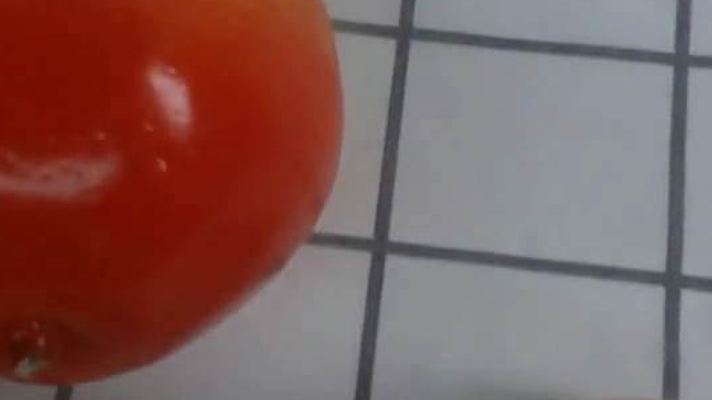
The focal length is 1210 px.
depth of the spot at pixel 688,262 (centimeters) = 21.1
the spot at pixel 471,243 distance from lens (centimeters) = 21.3
the spot at pixel 548,36 depth (centimeters) = 22.6
3D dist the spot at pixel 676,154 to the spot at pixel 548,36 (centimeters) = 3.1
spatial distance the spot at pixel 418,63 to the spot at pixel 688,262 (centimeters) = 5.9
lens-to-spot at pixel 508,198 distance (centimeters) = 21.6
the spot at pixel 418,63 distance from viewpoint (centimeters) = 22.3
the spot at pixel 676,154 depth value (centimeters) = 21.8
